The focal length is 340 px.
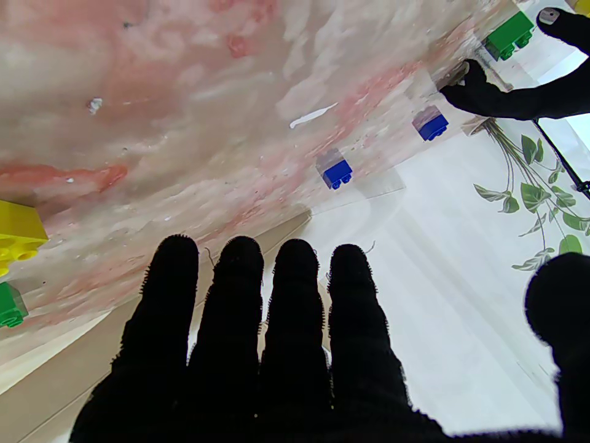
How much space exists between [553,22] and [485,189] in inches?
23.61

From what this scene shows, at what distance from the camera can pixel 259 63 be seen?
0.160 metres

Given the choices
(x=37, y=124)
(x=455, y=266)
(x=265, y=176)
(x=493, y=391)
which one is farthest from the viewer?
(x=455, y=266)

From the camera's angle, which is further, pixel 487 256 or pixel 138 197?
pixel 487 256

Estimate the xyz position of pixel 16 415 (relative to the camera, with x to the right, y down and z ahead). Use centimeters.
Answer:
(-30.5, 21.2, 36.1)

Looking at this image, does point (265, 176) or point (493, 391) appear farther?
point (493, 391)

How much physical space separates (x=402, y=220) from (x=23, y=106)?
699mm

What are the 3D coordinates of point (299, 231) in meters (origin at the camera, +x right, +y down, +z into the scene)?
(0.008, 0.018, 0.614)

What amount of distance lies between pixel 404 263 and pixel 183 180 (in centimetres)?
56.1

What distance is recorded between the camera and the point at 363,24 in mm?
179

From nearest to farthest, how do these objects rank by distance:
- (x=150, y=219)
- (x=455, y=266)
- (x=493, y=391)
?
(x=150, y=219)
(x=493, y=391)
(x=455, y=266)

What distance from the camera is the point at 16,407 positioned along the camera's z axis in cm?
36.5

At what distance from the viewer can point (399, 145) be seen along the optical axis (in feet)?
1.696

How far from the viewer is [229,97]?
17.1 cm

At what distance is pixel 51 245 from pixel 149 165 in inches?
3.38

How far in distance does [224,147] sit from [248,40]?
85 millimetres

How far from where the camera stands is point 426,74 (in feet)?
0.983

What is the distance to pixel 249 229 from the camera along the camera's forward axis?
466 mm

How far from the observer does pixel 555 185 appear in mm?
903

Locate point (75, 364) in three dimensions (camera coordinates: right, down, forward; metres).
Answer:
(-0.265, 0.172, 0.402)

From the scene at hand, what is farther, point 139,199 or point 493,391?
point 493,391

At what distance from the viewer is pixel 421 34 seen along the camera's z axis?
22.4 cm

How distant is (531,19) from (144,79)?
37.0cm
